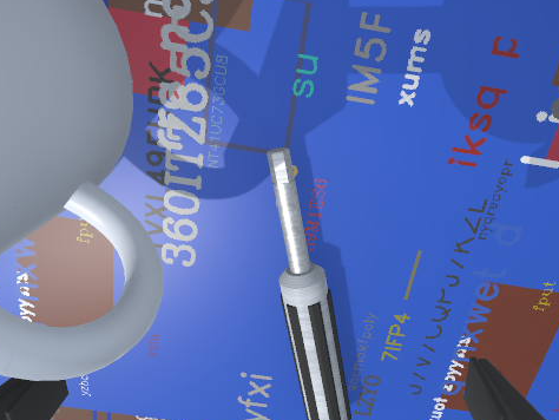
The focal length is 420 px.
If I drew a straight line from the screwdriver at column 309, row 314 to the point at column 157, row 419, how long would it be?
9 cm.
Quick one: depth of the point at column 482, row 145?
13 cm.
From where the camera sits, does the screwdriver at column 309, row 314 lie nearer than the point at column 157, row 419? (yes/no)
Yes.
Checking: how far is the point at column 540, row 69 from my camera right now?
12 cm.
Say the depth of the point at column 394, row 399.
17 cm.
What's the distance from my viewpoint to the point at column 297, row 386?
17 cm.
